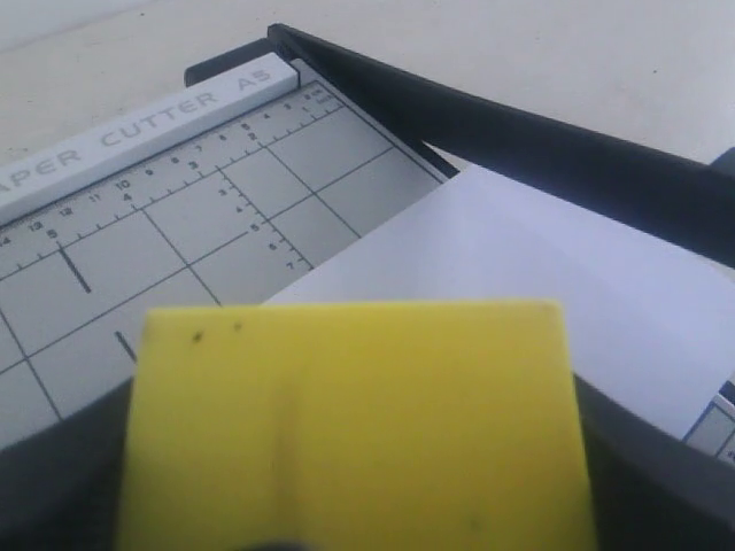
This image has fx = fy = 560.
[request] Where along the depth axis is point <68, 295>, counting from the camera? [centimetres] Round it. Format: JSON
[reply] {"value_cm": 17}
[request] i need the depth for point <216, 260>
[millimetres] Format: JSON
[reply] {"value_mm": 185}
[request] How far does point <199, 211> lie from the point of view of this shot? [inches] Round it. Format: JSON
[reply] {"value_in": 8}
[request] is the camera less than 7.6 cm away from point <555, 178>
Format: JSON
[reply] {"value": false}
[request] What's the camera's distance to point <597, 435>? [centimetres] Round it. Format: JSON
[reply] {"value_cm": 9}
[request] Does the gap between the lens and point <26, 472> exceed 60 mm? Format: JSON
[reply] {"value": true}
